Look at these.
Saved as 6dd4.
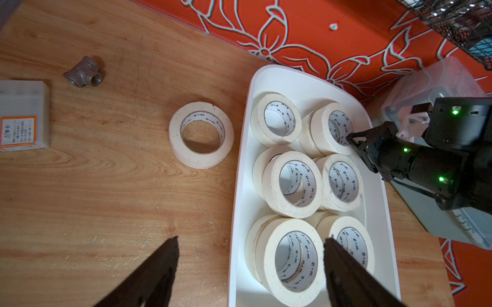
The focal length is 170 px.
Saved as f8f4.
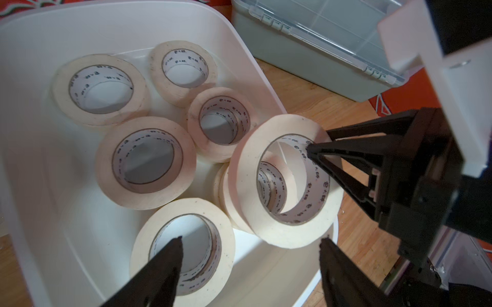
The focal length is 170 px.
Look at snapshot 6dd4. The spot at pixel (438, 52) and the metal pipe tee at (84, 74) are 30.3 in apart.
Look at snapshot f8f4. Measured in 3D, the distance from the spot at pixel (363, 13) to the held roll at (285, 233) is 14.3 in.
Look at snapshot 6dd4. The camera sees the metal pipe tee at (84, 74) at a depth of 11.1 in.
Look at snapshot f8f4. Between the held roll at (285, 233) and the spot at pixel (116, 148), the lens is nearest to the held roll at (285, 233).
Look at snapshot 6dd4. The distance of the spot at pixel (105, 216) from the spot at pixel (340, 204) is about 15.9 in.
